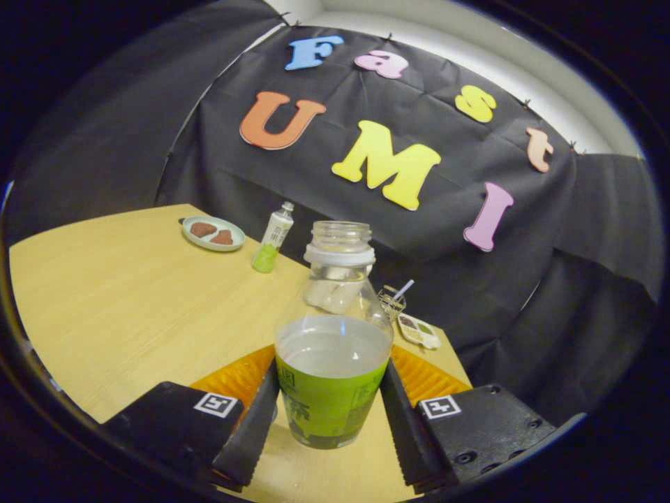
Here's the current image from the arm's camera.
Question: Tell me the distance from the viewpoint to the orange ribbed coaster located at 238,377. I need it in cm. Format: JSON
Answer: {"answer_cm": 8.8}

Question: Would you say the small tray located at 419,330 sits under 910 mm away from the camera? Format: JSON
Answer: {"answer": true}

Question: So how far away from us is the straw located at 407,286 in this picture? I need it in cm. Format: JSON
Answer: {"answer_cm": 62.1}

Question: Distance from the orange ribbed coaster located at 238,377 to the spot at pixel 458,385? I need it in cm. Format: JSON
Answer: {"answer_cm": 10.9}

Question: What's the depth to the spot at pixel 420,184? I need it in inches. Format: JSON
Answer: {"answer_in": 29.0}

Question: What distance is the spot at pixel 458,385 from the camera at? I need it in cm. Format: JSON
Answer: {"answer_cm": 7.6}

